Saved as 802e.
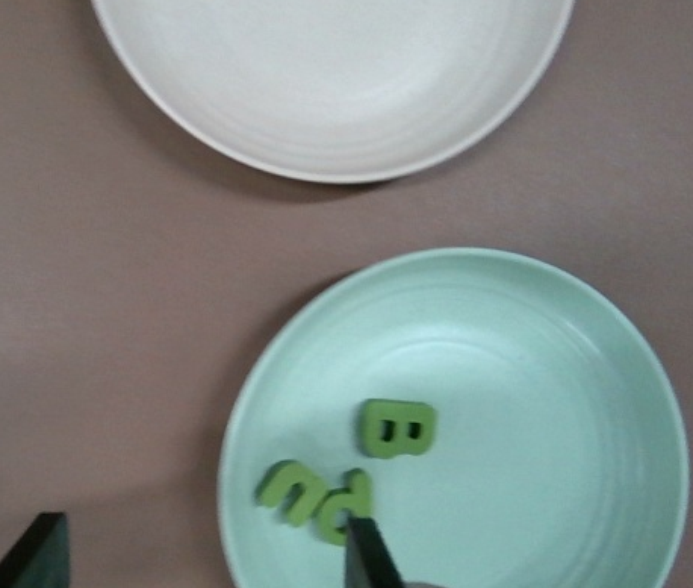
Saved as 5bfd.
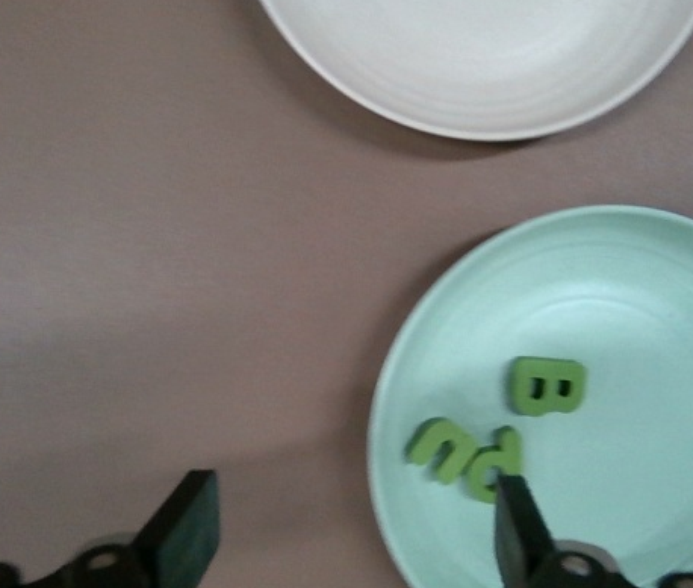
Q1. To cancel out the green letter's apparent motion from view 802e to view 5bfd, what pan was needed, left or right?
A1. right

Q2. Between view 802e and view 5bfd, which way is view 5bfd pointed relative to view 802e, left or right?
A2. left

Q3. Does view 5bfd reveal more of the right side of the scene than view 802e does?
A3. no

